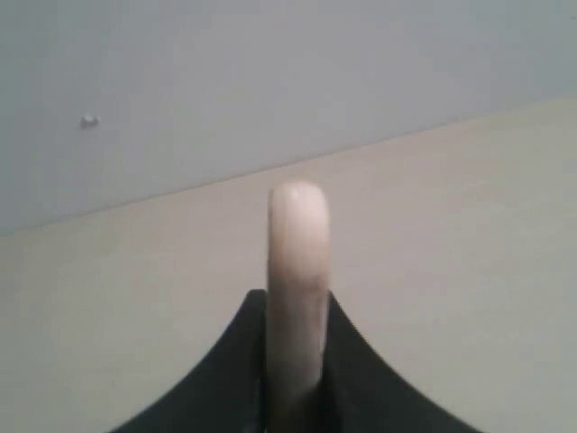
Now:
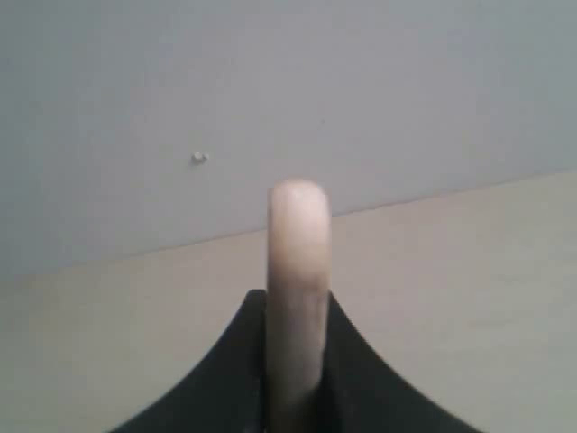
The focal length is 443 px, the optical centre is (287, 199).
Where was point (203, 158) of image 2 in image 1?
[95, 121]
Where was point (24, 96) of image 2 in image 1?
out of view
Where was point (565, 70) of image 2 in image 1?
[436, 30]
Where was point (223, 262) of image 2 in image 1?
[124, 229]
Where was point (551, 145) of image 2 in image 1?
[427, 101]
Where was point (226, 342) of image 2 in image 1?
on the gripper
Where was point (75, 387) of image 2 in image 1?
out of view
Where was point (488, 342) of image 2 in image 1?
[365, 277]
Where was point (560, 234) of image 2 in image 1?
[431, 180]
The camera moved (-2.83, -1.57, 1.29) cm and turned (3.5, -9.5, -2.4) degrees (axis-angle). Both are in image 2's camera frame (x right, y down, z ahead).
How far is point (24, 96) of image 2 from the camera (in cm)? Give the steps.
Same point in image 1: out of view, so can't triangulate
Depth ≈ 58.7 cm
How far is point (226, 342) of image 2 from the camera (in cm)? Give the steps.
Same point in image 1: it moves with the camera, so can't triangulate
Depth ≈ 8.9 cm
